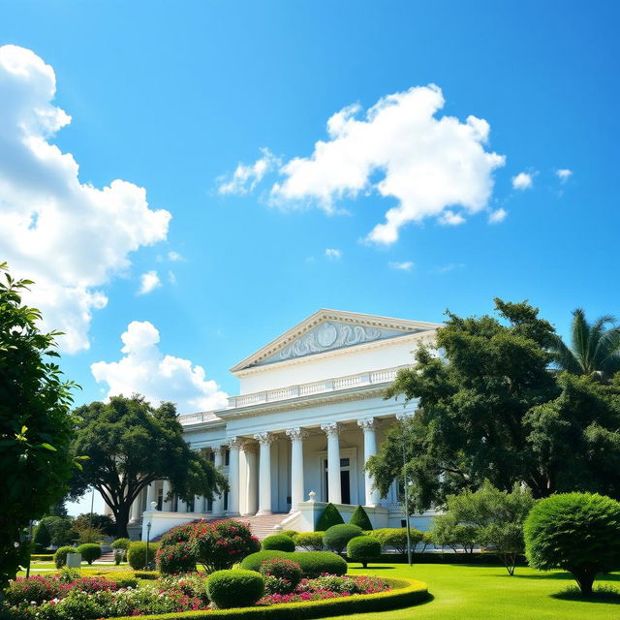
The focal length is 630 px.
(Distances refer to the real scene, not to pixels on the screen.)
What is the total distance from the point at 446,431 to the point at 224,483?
28.1 metres

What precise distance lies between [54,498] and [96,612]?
826 centimetres

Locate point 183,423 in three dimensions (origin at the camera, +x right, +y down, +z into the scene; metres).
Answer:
(-11.81, 10.63, 58.97)

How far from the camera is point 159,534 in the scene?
143 ft

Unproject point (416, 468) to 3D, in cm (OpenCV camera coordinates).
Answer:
(506, 755, 3011)

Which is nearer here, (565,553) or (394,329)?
(565,553)

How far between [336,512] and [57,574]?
22713mm

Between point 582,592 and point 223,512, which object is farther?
point 223,512

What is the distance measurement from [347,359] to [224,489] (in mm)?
14823

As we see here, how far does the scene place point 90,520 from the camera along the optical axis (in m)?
49.6

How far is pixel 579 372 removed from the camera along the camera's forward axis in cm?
4066

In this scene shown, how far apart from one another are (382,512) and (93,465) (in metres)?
20.6

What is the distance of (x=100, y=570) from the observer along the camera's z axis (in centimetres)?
2956

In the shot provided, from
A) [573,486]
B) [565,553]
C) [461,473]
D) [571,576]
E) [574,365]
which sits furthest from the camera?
[574,365]

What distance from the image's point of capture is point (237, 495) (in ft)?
169

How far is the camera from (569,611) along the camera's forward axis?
1380cm

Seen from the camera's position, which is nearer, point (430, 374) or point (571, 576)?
point (571, 576)

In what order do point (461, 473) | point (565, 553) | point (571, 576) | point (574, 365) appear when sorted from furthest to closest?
point (574, 365) > point (461, 473) > point (571, 576) > point (565, 553)

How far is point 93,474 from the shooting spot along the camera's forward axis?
149 feet

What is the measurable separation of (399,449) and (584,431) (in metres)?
9.41

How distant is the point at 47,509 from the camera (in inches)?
282

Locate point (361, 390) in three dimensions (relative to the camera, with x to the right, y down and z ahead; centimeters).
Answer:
(373, 582, 4547)

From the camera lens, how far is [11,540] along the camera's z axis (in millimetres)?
6836
